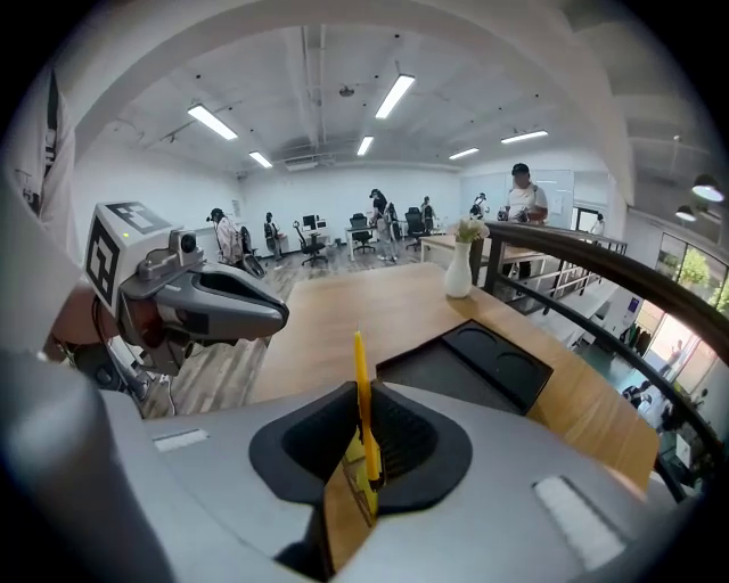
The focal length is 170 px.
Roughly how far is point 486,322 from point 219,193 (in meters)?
5.879

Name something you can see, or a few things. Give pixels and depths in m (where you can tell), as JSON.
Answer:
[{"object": "thin yellow strip", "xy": [361, 393]}, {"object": "box", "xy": [478, 362], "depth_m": 0.256}]

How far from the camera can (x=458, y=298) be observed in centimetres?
60.3

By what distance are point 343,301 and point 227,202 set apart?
5.604 metres

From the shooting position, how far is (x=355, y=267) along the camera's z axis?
375.7 centimetres

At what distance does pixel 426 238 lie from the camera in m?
1.879

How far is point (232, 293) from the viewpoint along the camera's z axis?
0.154 m

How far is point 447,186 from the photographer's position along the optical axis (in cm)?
548.8

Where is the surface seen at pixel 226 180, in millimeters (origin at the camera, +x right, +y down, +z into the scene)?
(-3984, -3363, 3636)

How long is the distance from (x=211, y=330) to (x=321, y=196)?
6.154 meters

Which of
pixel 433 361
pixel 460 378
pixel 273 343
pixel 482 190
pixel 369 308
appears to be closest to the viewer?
pixel 460 378

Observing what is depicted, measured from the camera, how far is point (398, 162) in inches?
190.68

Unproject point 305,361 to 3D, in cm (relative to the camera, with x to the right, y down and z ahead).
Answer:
(-14.7, 16.5, 40.9)

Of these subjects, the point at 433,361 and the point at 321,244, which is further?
the point at 321,244

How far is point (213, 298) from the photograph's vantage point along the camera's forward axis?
115 mm

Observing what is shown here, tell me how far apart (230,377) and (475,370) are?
1851mm

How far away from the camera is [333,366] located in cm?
39.1

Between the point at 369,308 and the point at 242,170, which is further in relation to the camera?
the point at 242,170
